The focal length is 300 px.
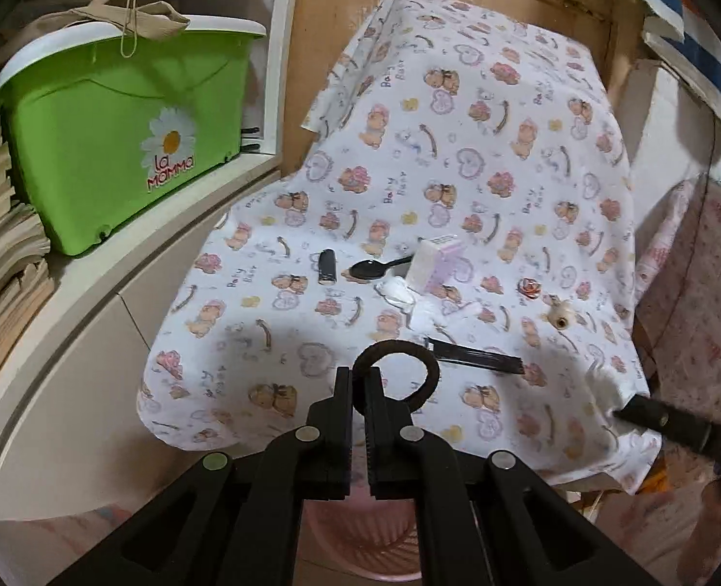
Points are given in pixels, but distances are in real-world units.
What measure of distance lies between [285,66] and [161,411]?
1.911ft

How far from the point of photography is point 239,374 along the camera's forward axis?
8.26 inches

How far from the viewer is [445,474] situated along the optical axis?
0.203 ft

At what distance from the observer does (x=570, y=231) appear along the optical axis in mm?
308

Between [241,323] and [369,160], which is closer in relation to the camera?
[241,323]

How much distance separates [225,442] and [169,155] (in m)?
0.405

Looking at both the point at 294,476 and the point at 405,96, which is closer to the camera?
the point at 294,476

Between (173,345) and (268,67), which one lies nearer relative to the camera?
(173,345)

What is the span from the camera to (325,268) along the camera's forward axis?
31.2 centimetres

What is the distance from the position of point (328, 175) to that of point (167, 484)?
0.650 metres

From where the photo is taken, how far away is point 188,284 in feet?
0.876

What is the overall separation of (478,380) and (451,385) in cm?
2.8

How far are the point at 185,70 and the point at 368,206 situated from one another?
31.8 cm

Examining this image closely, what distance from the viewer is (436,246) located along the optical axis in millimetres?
267

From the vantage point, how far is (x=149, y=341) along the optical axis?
0.341 metres

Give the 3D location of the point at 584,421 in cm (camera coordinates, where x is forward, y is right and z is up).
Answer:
(20.8, 21.9, -12.3)

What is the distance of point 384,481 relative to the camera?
0.208 feet

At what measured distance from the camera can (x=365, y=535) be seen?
0.422 meters

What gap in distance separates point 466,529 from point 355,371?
0.079 metres

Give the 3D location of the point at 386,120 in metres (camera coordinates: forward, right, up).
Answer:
(0.270, 0.027, 0.178)

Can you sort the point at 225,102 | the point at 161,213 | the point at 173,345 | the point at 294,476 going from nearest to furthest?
1. the point at 294,476
2. the point at 173,345
3. the point at 161,213
4. the point at 225,102

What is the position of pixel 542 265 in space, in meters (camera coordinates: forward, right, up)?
(0.338, 0.240, 0.037)

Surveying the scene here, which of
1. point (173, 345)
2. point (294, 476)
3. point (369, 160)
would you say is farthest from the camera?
point (369, 160)
